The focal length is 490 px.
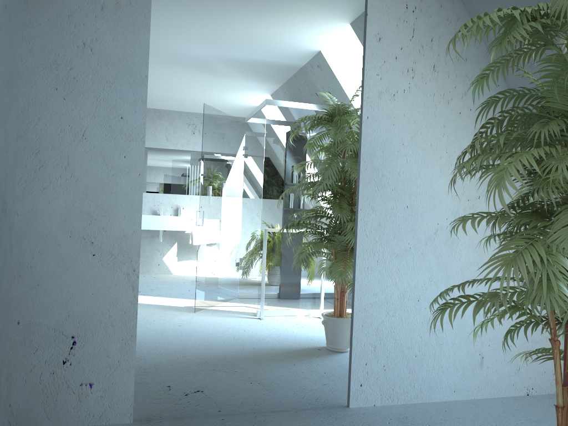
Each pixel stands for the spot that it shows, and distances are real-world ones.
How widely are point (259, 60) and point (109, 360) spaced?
1.61 m

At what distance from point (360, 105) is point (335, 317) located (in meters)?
1.13

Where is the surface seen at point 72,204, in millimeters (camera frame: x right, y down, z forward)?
(-957, -39, 2225)

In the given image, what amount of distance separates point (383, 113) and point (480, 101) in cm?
62

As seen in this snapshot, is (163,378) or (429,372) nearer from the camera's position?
(163,378)

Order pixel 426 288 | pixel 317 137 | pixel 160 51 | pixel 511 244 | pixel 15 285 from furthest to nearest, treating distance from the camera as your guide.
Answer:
pixel 426 288
pixel 317 137
pixel 160 51
pixel 15 285
pixel 511 244

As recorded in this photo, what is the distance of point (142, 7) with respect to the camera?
2.30 m

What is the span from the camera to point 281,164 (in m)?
2.50

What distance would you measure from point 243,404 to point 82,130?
5.02ft

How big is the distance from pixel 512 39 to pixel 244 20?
1.33 m

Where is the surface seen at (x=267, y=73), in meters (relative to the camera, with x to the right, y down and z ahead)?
(-0.08, -0.70, 2.48)

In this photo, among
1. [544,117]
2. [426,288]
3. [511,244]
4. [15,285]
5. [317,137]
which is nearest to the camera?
[511,244]

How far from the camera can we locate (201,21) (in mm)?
2385

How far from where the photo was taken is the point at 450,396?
2.77 meters

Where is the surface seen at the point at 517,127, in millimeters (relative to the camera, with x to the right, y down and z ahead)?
(894, -328, 1882)

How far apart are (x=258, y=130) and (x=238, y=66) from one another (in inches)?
13.0

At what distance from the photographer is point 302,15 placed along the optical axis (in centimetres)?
252

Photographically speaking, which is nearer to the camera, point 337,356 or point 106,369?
point 106,369

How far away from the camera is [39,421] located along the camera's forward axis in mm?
2197

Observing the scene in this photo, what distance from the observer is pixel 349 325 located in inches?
103

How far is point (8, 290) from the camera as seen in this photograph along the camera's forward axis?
2.12 m

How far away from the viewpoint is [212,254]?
2.41m

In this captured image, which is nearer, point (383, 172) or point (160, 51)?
point (160, 51)
